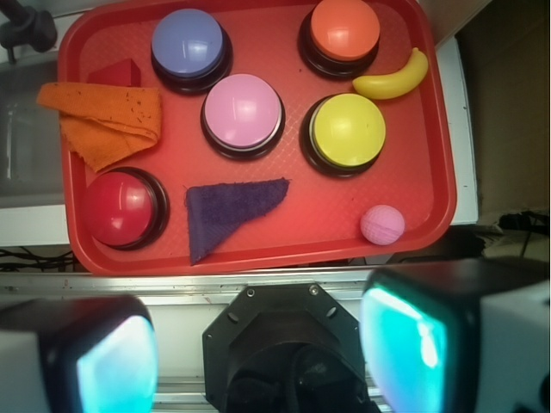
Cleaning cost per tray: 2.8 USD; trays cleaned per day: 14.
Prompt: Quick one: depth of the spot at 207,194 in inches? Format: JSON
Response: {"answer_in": 11.3}

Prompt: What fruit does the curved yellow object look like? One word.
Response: Banana

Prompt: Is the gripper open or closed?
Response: It is open.

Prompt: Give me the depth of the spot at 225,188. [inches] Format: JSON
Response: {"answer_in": 11.4}

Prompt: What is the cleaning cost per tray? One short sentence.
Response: The cleaning cost is 2.8 USD per tray.

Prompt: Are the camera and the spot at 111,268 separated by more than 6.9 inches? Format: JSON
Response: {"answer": true}

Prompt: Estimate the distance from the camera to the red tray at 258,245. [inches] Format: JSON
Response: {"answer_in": 11.9}

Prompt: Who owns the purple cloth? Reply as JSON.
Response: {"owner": null, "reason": "can't tell from the photo"}

